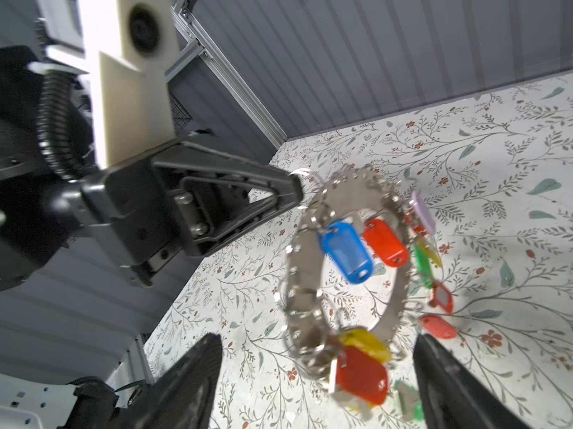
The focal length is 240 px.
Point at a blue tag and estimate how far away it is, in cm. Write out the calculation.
Location: (341, 245)
Edge pixels: (334, 262), (360, 242)
Size in pixels = √((360 - 334)² + (262 - 242)²) = 33 px
Physical size ≈ 1.9 cm
Depth = focal length × physical size / size in pixels = 240 × 1.9 / 33 = 13.8 cm
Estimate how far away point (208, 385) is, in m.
0.08
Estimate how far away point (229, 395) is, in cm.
37.9
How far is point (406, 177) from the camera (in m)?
0.43
